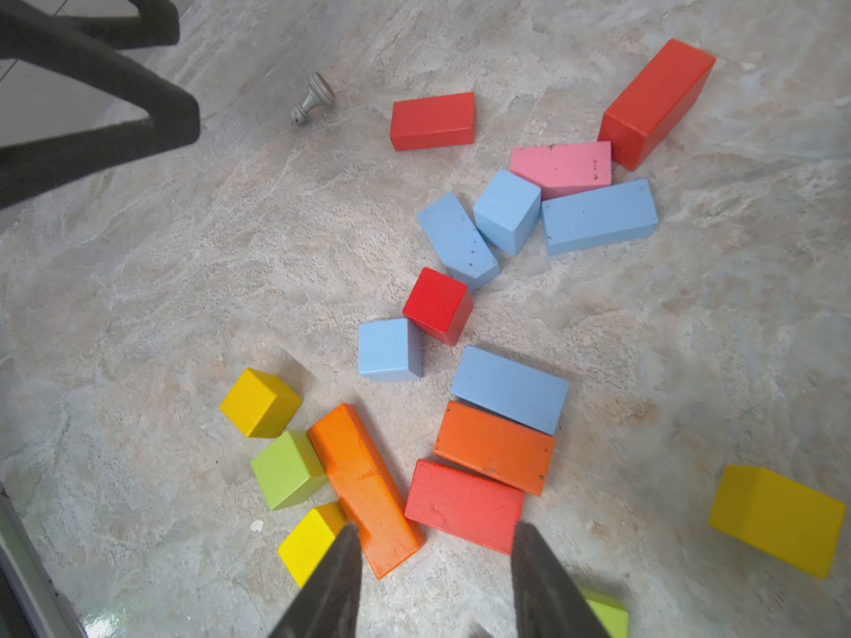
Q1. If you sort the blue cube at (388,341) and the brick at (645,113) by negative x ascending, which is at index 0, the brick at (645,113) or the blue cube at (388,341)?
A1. The brick

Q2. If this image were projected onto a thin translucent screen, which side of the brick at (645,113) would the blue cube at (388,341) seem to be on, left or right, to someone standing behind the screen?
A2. Right

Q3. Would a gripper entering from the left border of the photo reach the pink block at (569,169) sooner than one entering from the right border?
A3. No

